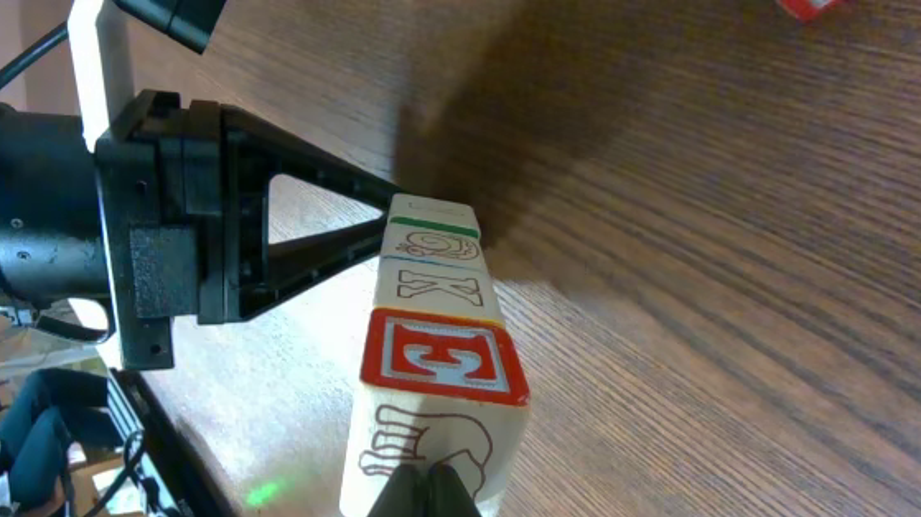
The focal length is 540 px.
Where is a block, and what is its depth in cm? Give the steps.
Pixel: (417, 287)
Edges: (378, 282), (496, 298)
Span in the image = √((496 − 378)² + (298 − 282)²) = 119 px
True span ≈ 2.7 cm
Depth = focal length × true span ÷ span in the image = 540 × 2.7 ÷ 119 = 12.3 cm
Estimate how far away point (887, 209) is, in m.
0.117
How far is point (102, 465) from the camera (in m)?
1.584
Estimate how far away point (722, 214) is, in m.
0.140
